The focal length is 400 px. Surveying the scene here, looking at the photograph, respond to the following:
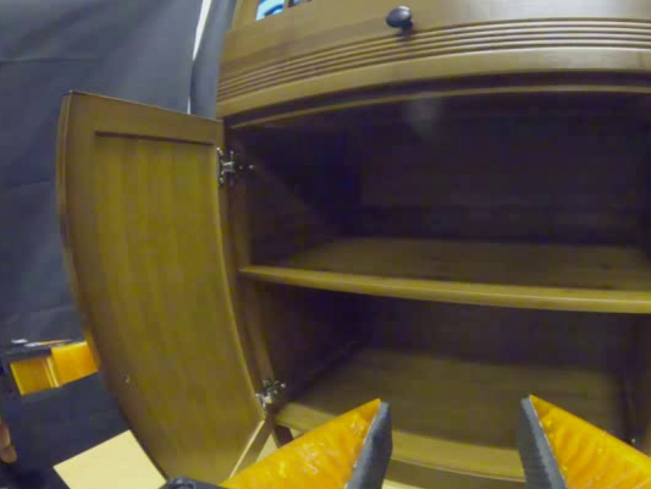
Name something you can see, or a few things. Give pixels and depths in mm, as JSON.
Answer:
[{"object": "bare inner shelf", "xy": [463, 273], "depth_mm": 408}, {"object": "brown wooden shoe cabinet", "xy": [463, 48], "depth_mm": 285}, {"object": "dark knob", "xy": [400, 18], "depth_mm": 303}]

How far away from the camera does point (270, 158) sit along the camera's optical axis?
531 millimetres

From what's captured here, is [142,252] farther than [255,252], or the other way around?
[255,252]

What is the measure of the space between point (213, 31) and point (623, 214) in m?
1.315

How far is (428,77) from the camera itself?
306 millimetres

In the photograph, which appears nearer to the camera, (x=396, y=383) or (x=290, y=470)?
(x=290, y=470)

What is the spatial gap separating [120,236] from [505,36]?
0.403 m

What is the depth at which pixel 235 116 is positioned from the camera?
17.65 inches

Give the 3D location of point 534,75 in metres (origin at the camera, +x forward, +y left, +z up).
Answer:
(0.258, -0.158, 0.161)

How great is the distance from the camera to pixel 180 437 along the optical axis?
15.11 inches

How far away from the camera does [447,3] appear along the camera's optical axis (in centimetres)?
28.8

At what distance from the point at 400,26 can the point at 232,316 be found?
16.32 inches

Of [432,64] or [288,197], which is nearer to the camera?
[432,64]

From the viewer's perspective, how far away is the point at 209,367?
0.449 metres

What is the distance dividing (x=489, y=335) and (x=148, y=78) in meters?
1.217

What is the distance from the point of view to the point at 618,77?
21.8 cm

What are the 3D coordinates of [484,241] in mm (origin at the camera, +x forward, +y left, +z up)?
(556, -239, 6)

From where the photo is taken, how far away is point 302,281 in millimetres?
456
